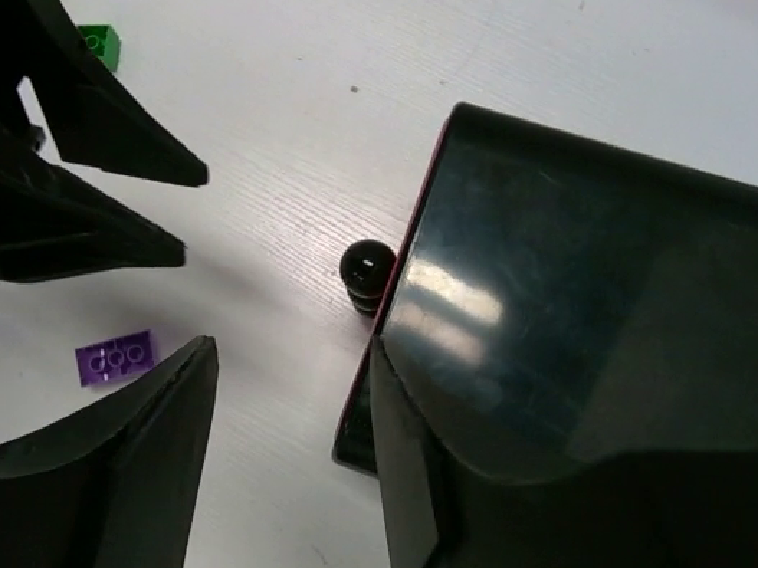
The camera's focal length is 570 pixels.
To get the lime-green lego near (104,42) more centred, should the arm rotate the camera a bit left?
A: no
B: yes
B: yes
If the photo were rotated 90 degrees clockwise, which would be further left: the purple lego near (125,357) or the lime-green lego near (104,42)?
A: the lime-green lego
B: the purple lego
B: the purple lego
If you had to point to where the purple lego near (125,357) is, would you point left or right of centre?
A: left
B: right
A: left
Is the horizontal gap from the purple lego near (125,357) to the left edge bigger than half the image width?
A: no
B: yes
A: no
